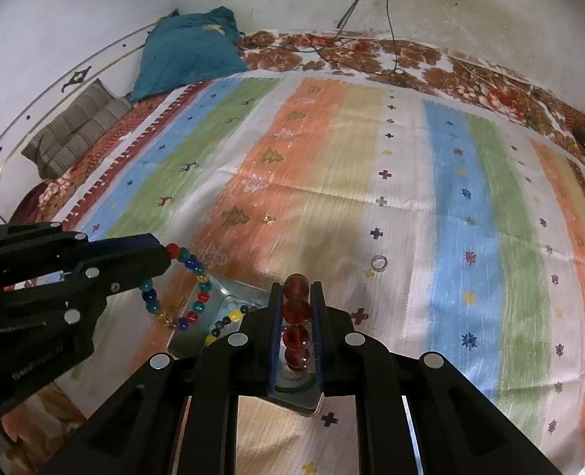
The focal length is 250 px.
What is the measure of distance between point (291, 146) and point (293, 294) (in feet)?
1.191

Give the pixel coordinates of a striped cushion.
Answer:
(76, 124)

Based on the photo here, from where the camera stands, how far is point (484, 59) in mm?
546

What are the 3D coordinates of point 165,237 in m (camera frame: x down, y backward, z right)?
(0.001, -0.339, -0.187)

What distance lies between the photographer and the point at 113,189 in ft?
1.389

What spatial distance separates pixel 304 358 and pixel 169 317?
216 mm

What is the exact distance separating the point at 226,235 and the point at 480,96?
0.809 meters

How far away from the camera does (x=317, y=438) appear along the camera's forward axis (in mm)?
187

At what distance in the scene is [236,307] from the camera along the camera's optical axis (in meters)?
0.269

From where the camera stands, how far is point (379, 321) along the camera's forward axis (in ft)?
0.830

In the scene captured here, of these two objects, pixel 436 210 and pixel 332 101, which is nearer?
pixel 436 210

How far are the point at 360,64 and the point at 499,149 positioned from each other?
1.551 ft

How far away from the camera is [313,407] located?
0.523 ft

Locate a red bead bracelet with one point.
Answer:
[297,312]

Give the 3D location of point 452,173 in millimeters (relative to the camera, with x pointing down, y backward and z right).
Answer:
(-110, -365, 276)

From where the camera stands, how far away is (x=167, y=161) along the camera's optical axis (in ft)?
1.472

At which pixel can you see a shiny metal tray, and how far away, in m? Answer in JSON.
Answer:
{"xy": [235, 292], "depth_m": 0.253}

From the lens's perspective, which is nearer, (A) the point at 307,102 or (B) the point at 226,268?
(B) the point at 226,268

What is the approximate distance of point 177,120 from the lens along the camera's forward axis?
0.547 m

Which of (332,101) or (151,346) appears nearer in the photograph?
(151,346)
